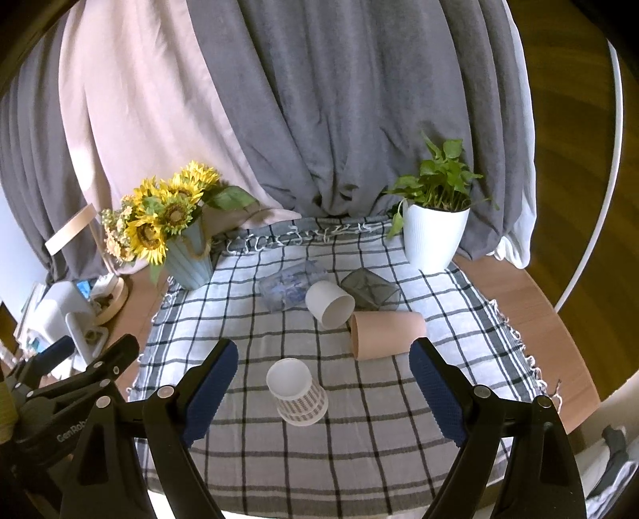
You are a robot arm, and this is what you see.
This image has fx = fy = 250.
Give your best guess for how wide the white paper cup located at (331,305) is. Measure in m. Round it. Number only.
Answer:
0.09
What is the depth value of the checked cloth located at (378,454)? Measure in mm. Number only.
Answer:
248
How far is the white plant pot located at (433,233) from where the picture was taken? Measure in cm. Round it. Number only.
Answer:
42
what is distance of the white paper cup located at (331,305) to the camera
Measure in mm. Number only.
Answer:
385
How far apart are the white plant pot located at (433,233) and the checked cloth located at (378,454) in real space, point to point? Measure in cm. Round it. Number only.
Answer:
38
